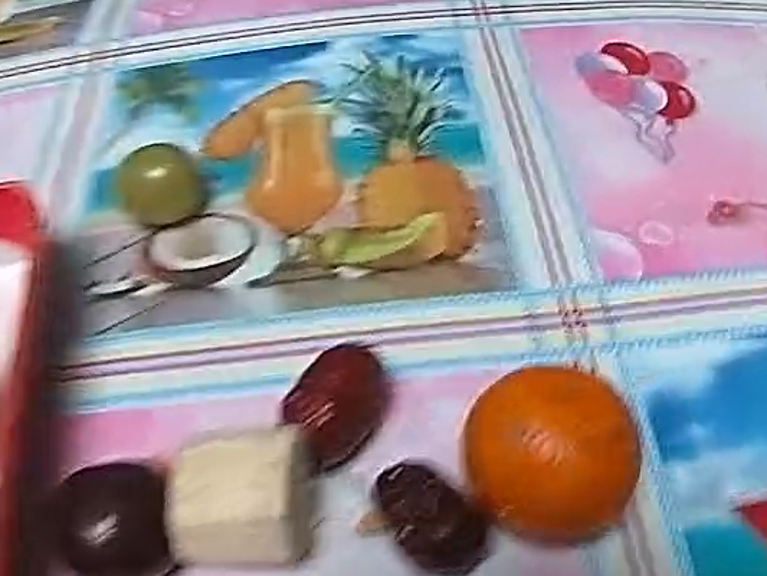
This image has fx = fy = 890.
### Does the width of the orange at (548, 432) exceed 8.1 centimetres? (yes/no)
No

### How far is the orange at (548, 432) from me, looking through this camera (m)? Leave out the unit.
0.172

